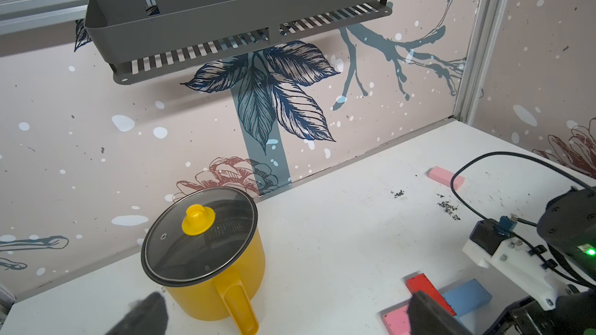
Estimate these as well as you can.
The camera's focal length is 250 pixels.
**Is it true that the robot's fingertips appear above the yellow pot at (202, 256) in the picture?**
No.

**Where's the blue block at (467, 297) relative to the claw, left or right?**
Confirmed: right.

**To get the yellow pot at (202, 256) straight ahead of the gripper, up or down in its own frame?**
Shift down.

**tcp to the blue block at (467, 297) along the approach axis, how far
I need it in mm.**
Roughly 166mm.

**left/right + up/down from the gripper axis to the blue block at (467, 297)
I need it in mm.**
Move 254mm right and 227mm down.

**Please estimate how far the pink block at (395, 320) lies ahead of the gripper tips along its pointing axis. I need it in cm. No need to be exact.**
15cm more.

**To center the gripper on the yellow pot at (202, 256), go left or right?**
It's left for the yellow pot at (202, 256).

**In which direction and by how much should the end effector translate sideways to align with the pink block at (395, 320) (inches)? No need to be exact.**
6in right, approximately.

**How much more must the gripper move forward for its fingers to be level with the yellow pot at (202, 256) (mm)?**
That'd be 179mm.

